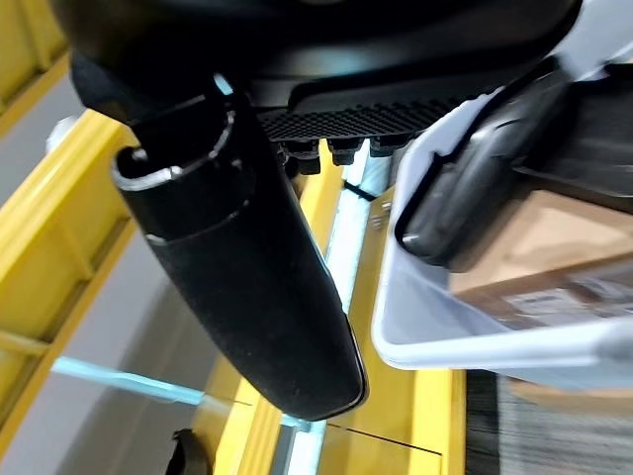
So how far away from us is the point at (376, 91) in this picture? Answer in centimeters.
Roughly 6.0 cm from the viewpoint.

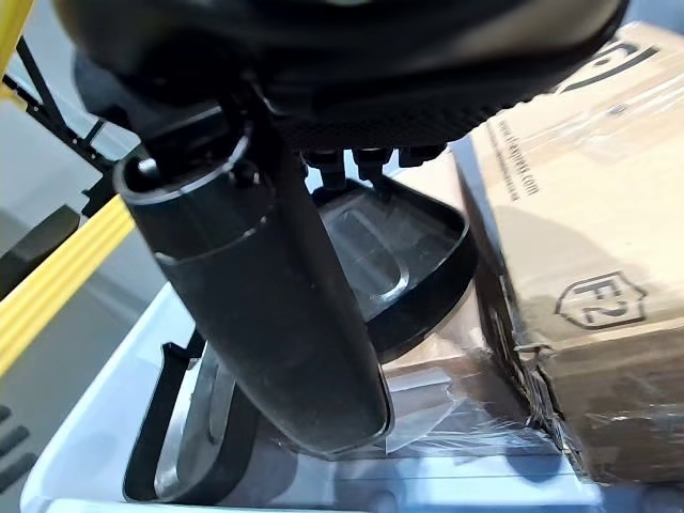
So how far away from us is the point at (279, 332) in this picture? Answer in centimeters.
Roughly 6.8 cm from the viewpoint.

